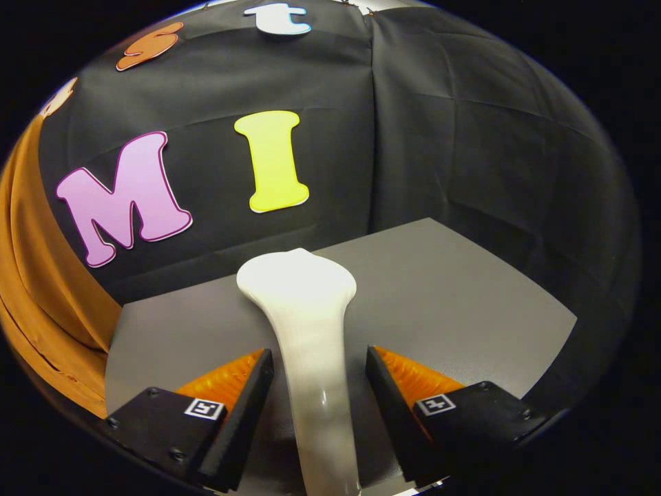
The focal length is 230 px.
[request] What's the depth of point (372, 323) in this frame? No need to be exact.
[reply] 187mm.
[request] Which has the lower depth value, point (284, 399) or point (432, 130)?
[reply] Point (284, 399).
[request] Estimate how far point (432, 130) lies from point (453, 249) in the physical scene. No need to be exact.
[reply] 540mm.
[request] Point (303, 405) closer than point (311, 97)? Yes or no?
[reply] Yes.
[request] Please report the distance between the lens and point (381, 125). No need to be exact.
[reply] 672mm.
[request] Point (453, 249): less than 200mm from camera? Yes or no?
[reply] No.
